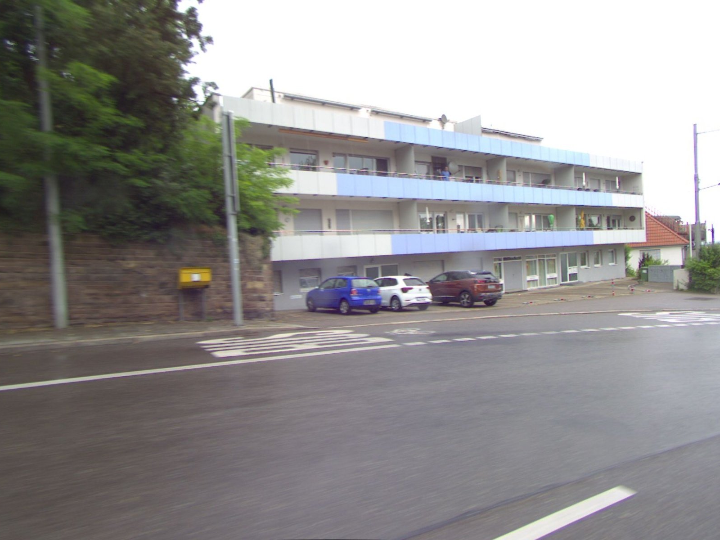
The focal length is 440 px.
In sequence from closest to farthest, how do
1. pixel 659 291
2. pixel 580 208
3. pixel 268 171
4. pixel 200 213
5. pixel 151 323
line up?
pixel 151 323
pixel 200 213
pixel 268 171
pixel 659 291
pixel 580 208

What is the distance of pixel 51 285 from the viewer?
1029 centimetres

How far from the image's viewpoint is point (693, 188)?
95.2 ft

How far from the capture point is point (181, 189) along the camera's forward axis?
11.6 metres

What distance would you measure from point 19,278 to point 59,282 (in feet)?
3.13

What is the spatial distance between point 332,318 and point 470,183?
15668mm

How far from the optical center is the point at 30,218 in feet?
34.7

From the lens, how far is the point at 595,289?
28933mm

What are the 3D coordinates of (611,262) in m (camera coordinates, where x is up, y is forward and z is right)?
(0.60, 39.01, 21.31)

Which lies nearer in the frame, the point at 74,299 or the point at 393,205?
the point at 74,299

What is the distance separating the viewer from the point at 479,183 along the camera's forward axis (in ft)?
87.0

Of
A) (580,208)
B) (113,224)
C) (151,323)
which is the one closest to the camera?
(151,323)

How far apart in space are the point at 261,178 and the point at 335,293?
5.26 meters

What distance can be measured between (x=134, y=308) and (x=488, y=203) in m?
23.2

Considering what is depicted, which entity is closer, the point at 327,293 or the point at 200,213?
the point at 200,213

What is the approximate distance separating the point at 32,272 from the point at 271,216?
646 centimetres

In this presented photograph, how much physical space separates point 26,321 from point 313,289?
10404 mm

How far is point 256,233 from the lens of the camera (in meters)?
14.1

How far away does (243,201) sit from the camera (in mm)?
14643

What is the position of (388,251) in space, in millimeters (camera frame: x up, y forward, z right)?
(903, 22329, 1411)

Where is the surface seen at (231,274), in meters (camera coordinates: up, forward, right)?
(-0.11, 11.28, -3.32)

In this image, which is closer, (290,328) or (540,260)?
(290,328)

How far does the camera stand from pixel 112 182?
38.1 ft
